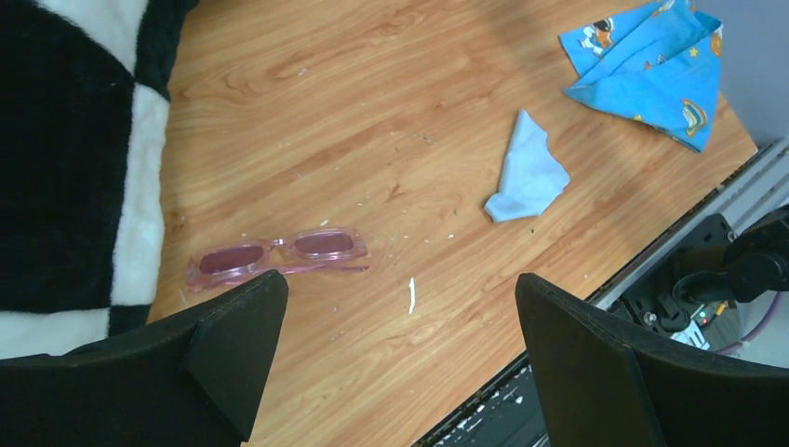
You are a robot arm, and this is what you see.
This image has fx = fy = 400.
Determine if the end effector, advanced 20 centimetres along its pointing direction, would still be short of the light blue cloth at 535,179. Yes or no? yes
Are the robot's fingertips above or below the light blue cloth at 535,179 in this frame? below
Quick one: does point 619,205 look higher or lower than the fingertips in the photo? higher
